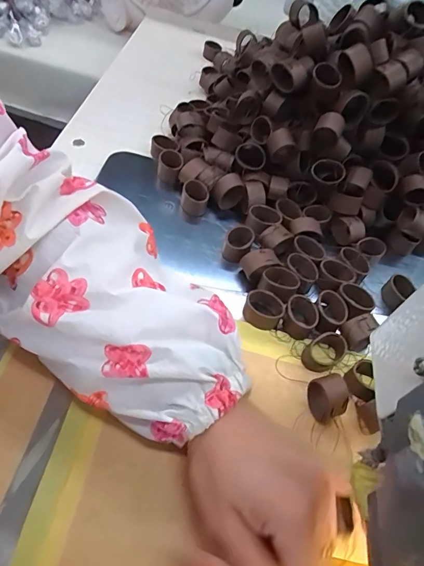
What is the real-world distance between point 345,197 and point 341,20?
193mm

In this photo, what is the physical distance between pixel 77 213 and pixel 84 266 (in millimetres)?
39

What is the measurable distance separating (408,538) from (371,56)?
37.9cm

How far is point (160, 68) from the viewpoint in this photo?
1.923ft

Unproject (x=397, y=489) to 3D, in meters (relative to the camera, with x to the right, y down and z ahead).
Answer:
(0.059, 0.066, 0.128)

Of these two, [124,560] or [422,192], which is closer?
[124,560]

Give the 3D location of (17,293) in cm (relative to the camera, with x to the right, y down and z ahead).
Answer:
(-12.7, 0.7, 26.0)

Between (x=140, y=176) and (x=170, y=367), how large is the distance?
249 mm

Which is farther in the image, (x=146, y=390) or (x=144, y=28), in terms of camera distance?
(x=144, y=28)

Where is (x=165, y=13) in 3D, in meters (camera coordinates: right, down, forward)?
(-0.081, -0.467, 0.691)

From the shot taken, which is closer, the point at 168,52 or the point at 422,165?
the point at 422,165

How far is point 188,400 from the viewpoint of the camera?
21.5 centimetres

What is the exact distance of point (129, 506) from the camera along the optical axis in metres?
0.231

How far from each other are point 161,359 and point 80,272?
69mm

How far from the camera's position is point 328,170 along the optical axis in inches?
15.21

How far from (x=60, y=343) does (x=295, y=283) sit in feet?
0.624

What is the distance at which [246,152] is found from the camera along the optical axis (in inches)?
15.91

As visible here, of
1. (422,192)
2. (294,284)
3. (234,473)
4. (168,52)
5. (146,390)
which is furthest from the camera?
(168,52)

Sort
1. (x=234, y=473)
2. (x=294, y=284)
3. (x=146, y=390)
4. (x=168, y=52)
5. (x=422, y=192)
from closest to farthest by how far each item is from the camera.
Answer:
(x=234, y=473)
(x=146, y=390)
(x=294, y=284)
(x=422, y=192)
(x=168, y=52)

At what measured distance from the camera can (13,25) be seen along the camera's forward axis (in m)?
0.613

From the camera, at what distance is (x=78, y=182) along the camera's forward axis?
0.877 ft

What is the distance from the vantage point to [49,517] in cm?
22.1

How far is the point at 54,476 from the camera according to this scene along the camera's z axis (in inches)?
9.13
